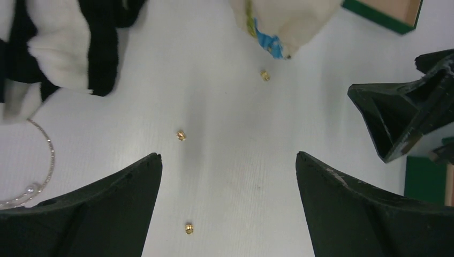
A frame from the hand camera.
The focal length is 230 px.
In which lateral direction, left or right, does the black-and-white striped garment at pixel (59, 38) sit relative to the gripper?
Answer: Left
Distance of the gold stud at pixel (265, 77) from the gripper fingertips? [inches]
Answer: About 8.0 inches
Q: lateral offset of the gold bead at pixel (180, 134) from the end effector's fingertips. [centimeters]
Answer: Left 6.2 centimeters
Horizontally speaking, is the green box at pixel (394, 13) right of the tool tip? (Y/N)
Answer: Y
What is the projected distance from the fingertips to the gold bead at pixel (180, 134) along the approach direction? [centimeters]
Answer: About 10.6 centimeters
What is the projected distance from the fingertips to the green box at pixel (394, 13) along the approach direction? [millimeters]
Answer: About 295 millimeters
